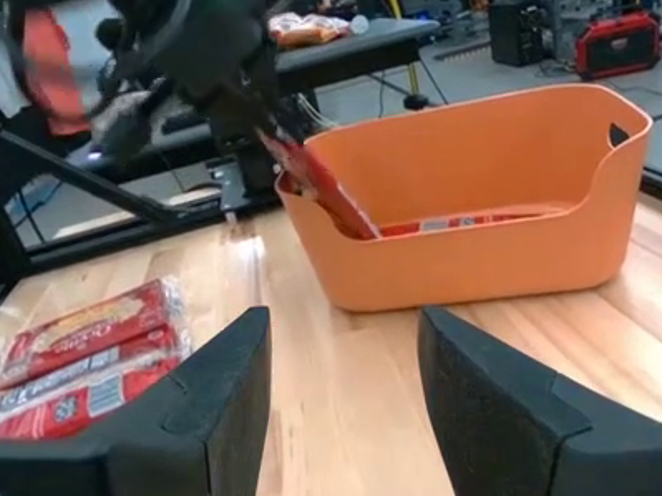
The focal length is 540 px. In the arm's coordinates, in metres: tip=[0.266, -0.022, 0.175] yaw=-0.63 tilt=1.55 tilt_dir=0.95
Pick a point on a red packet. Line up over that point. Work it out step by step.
Red packet: pixel (335, 196)
Spot straight below the gripper: below the image
Gap right in the image ≈ 0.001 m
Gap up in the image ≈ 0.298 m
Image right, in the arm's axes = (cos(yaw), sin(yaw)) = (cos(-0.63), sin(-0.63)) = (0.808, -0.589)
Image up, in the arm's axes = (-sin(yaw), cos(yaw)) = (0.589, 0.808)
Move = gap right × image right + gap up × image up = 0.001 × (0.808, -0.589) + 0.298 × (0.589, 0.808) = (0.176, 0.240) m
Target = tip + move = (0.266, -0.022) + (0.176, 0.240) = (0.442, 0.218) m
Length of the move = √(0.176² + 0.240²) = 0.298 m
Lined up already (within 0.02 m)? 0.298 ≥ 0.02, so no
